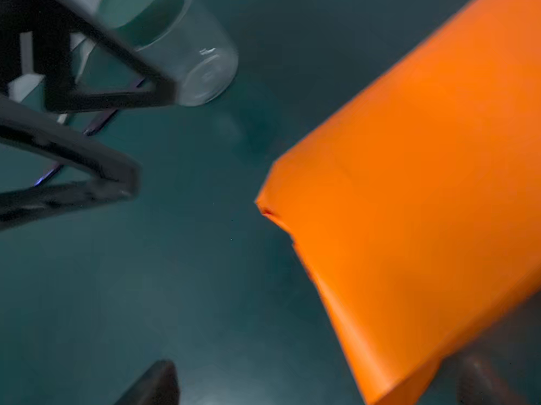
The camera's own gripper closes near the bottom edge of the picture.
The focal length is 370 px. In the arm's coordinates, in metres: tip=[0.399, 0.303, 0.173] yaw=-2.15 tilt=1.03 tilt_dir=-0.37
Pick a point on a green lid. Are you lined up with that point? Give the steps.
Green lid: pixel (142, 2)
Spot straight below the gripper: (368, 396)
Offset right in the picture ≈ -0.164 m
Offset up in the picture ≈ 0.270 m
Picture right, in the arm's axes = (cos(yaw), sin(yaw)) = (cos(-2.15), sin(-2.15)) = (-0.547, -0.837)
Picture up, in the arm's axes = (-sin(yaw), cos(yaw)) = (0.837, -0.547)
Move = offset right * picture right + offset up * picture up = -0.164 * (-0.547, -0.837) + 0.270 * (0.837, -0.547) = (0.316, -0.010) m
New position = tip + move = (0.399, 0.303) + (0.316, -0.010) = (0.715, 0.293) m
Distance to move = sqrt(0.316^2 + (-0.010)^2) = 0.316 m
Lined up (within 0.02 m)? 0.316 >= 0.02, so no
